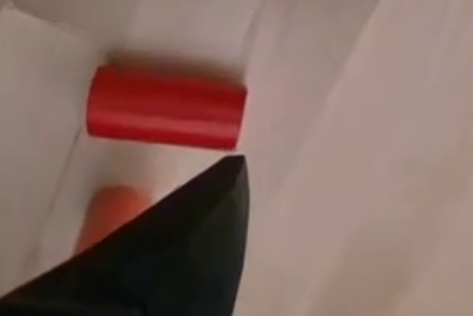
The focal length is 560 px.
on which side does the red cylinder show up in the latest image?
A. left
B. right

A

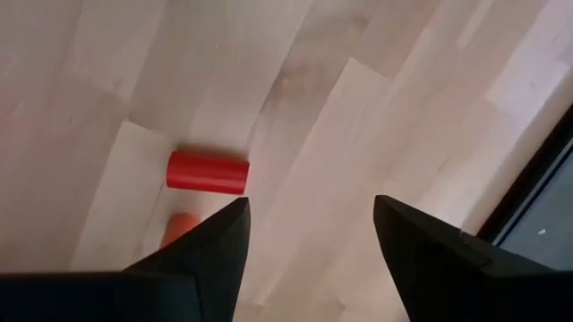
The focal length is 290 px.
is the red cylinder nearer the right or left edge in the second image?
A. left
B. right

A

